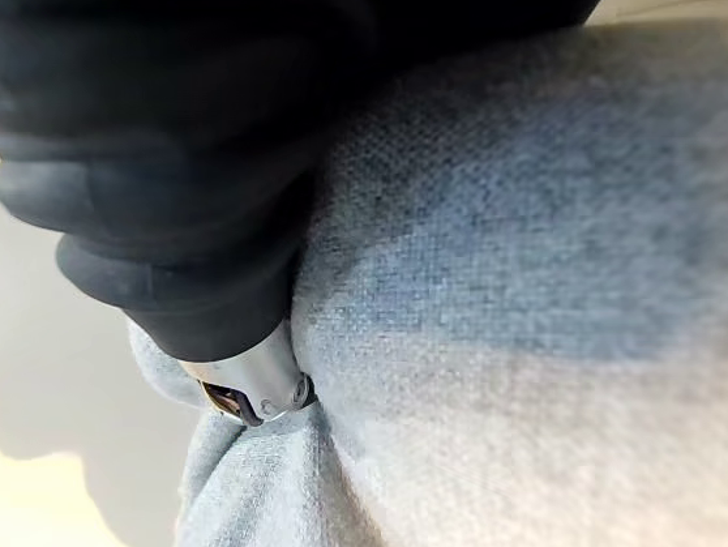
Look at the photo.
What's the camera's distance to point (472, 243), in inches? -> 1.9 in.
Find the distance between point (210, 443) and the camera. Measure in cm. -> 10.7 cm.
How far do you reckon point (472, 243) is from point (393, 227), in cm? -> 1.1 cm.
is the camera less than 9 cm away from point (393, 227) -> Yes.
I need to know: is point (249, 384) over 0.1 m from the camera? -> No.
